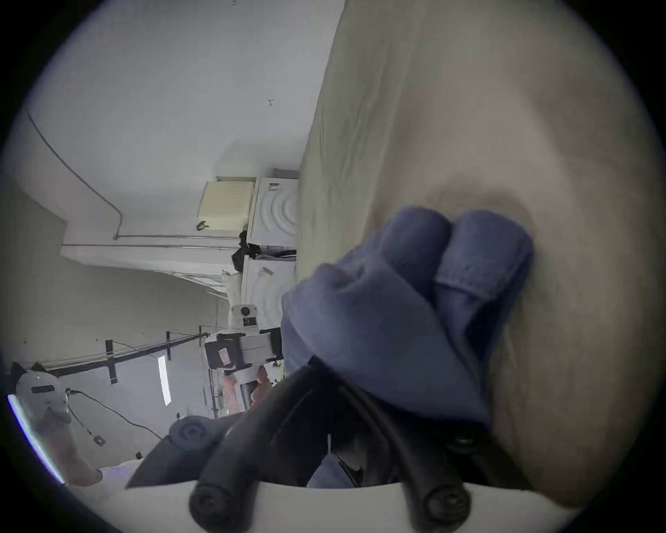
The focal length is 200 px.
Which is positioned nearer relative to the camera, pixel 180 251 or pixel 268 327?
pixel 268 327

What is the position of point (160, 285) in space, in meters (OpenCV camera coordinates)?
(-4.518, 0.488, 3.861)

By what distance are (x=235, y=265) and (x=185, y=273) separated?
2129 mm

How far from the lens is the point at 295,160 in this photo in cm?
134.3

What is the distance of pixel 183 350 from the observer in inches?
144.50

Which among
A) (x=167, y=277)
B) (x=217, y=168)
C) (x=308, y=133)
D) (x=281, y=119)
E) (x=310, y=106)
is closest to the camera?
(x=310, y=106)

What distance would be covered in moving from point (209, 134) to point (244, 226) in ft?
2.585

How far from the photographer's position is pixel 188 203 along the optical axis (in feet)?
5.783

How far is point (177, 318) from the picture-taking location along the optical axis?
3974 millimetres

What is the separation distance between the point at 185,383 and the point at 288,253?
196.12 inches

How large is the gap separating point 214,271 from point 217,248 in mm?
563

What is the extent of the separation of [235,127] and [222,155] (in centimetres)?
32.6

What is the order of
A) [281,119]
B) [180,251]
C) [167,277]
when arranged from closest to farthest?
[281,119]
[180,251]
[167,277]

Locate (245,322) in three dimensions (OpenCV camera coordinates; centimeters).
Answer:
(-13.7, 8.7, 28.1)

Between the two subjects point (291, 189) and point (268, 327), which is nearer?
point (268, 327)

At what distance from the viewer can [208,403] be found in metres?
3.483

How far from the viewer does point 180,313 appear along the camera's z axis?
4.035m

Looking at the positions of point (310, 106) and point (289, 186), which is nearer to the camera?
point (310, 106)

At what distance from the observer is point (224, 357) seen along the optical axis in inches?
8.43

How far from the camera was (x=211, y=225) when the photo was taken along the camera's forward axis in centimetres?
146.2

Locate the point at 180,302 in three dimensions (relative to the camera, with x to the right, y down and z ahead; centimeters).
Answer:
(-398.2, 93.7, 408.3)

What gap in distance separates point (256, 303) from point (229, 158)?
111.6 cm

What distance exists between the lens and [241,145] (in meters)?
1.133
